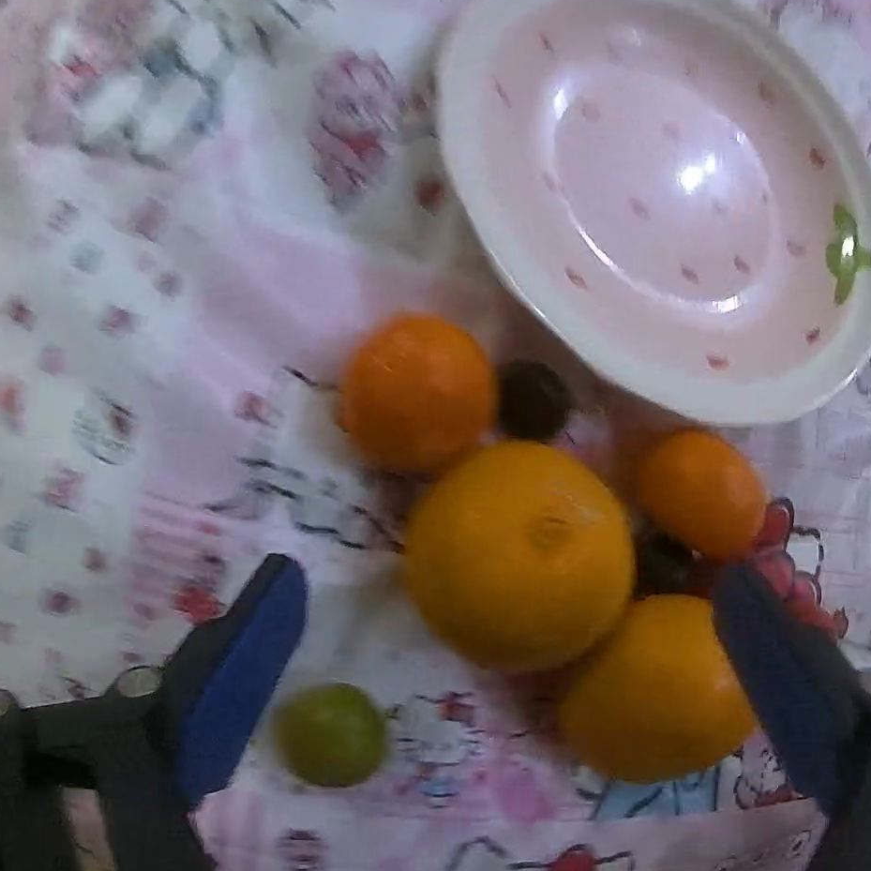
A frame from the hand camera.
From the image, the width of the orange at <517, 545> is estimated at 0.058 m.
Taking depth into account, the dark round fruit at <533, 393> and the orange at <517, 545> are 0.055 m apart.
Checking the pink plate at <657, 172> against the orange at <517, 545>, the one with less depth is the orange.
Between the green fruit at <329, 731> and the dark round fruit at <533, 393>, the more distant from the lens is the dark round fruit.
